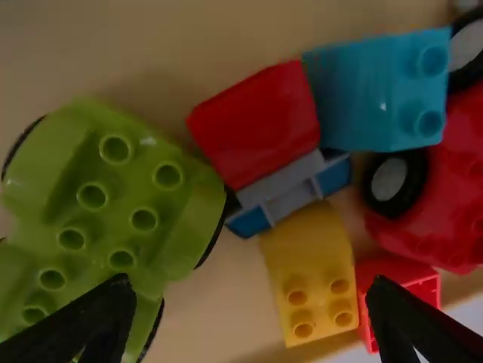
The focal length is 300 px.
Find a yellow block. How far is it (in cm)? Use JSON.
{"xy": [307, 249], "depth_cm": 10.8}
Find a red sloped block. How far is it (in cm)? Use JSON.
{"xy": [259, 125], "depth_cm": 8.2}
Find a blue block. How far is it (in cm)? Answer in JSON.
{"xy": [379, 87], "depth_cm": 8.1}
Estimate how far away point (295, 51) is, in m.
0.101
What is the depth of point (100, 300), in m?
0.074
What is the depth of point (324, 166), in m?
0.097
